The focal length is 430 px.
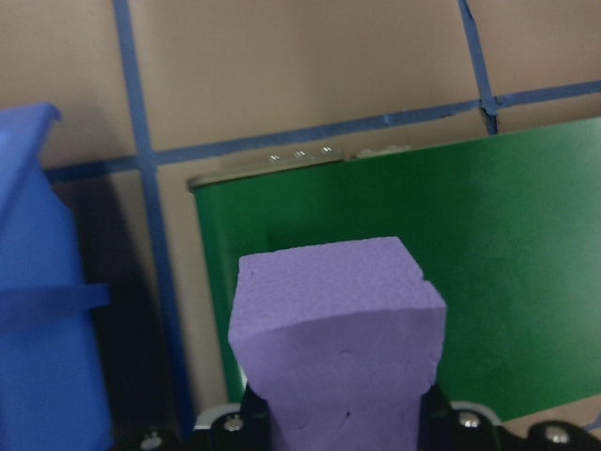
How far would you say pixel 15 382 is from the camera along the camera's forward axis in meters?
0.174

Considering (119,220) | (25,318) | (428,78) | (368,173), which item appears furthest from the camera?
(428,78)

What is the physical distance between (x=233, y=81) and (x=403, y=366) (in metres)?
0.224

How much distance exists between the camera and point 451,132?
0.996ft

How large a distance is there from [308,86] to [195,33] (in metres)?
0.082

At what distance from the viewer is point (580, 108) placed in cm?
31.7

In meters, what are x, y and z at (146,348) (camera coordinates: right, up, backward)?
(-0.096, -0.074, -0.264)

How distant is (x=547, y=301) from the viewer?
0.751 ft

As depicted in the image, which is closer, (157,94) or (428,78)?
(157,94)

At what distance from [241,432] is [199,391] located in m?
0.174

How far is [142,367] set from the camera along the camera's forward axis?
0.263 metres

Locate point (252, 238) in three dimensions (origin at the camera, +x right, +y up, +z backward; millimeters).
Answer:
(-25, -6, -210)

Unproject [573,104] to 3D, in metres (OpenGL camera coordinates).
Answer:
(0.197, 0.089, -0.317)

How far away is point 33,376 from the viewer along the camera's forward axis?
0.186 meters

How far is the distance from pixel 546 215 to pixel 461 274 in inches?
2.32

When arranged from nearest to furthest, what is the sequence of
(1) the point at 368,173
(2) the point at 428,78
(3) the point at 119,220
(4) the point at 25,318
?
(4) the point at 25,318
(1) the point at 368,173
(3) the point at 119,220
(2) the point at 428,78

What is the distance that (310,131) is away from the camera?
0.955 feet

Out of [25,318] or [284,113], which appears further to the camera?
[284,113]

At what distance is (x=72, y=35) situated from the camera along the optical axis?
27.7cm

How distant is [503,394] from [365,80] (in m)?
0.209

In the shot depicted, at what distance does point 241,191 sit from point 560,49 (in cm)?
26.9

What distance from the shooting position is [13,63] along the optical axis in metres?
0.271

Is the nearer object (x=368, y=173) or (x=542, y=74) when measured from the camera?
(x=368, y=173)
